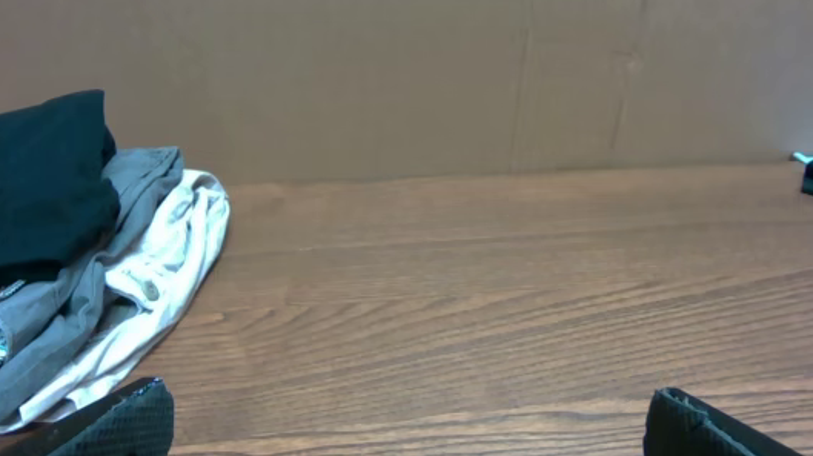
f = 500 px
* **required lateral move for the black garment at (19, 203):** Left
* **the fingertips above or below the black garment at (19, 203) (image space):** Below
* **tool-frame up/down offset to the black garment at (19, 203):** Down: 5.4cm
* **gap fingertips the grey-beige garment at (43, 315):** 30.2cm
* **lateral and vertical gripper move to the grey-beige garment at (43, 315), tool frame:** Left: 22.3cm, then down: 10.6cm
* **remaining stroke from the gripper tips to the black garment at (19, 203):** 22.6cm
